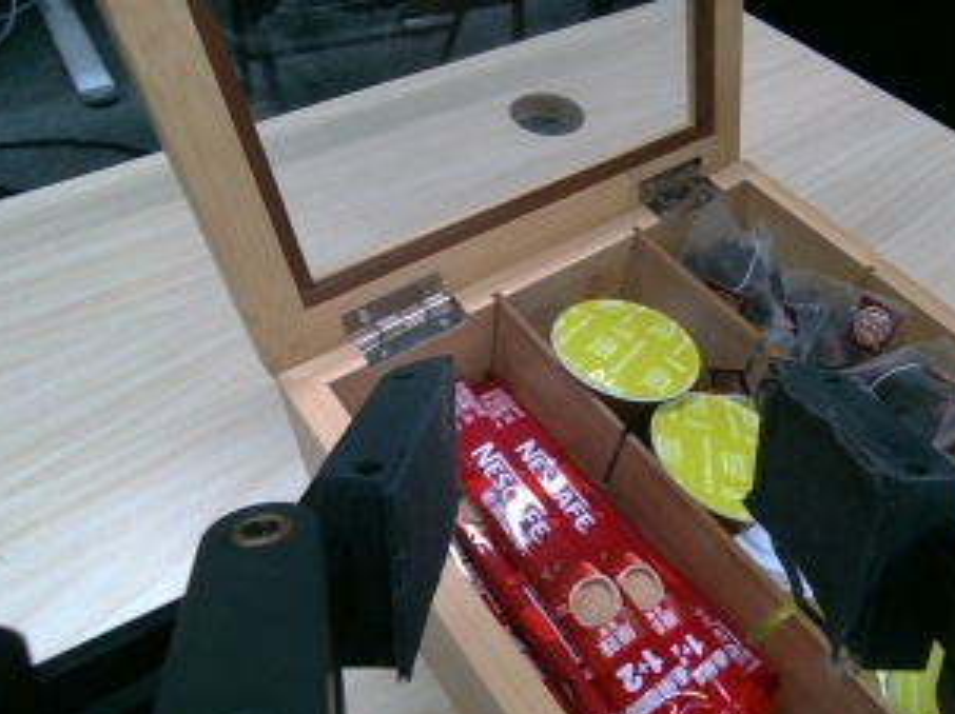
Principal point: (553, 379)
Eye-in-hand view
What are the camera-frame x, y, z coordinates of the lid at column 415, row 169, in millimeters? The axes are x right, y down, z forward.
(-47, -72, 236)
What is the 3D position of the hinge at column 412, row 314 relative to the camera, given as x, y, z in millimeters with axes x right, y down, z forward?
(-49, -23, 239)
